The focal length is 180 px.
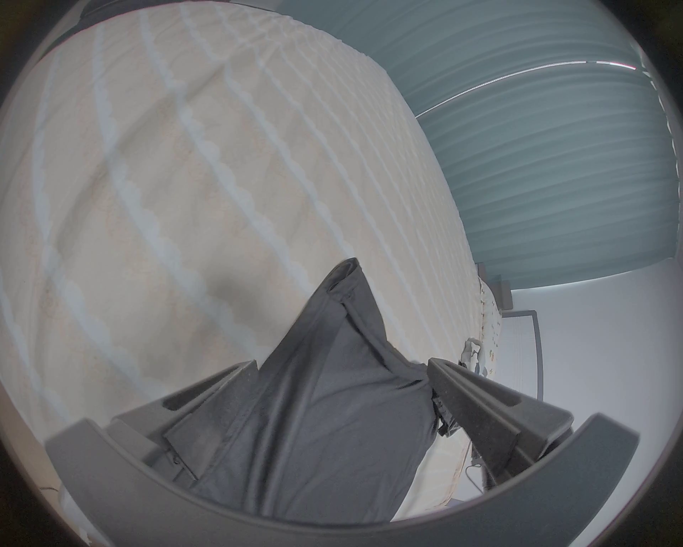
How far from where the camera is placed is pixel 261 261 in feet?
0.486

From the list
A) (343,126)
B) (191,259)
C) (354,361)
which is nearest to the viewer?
(191,259)

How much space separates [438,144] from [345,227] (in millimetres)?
1362

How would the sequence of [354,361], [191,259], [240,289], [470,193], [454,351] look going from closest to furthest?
1. [191,259]
2. [240,289]
3. [354,361]
4. [454,351]
5. [470,193]

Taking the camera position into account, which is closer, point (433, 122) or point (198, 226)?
point (198, 226)

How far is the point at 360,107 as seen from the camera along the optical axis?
32.8 cm

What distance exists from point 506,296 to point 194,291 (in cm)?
201.5

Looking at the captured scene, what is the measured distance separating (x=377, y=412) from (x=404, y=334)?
0.134 meters

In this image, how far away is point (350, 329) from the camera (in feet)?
0.676

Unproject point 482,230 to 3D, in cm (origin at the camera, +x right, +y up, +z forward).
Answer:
(115.4, 34.7, 125.2)

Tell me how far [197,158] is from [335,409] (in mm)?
277

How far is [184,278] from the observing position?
10.5 cm

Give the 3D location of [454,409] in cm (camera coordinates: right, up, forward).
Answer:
(4.9, -5.9, 6.1)

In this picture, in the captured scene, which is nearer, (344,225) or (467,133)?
(344,225)

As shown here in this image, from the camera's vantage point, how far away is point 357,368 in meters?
0.206

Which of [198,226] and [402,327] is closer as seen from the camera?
[198,226]

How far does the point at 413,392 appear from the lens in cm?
29.1

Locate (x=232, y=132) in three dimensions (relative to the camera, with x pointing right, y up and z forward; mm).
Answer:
(-105, 136, 135)

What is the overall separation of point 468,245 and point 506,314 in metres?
0.808

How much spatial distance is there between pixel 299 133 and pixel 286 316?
217 mm

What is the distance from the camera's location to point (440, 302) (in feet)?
1.502

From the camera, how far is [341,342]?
195 mm

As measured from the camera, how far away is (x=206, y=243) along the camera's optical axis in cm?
11.8
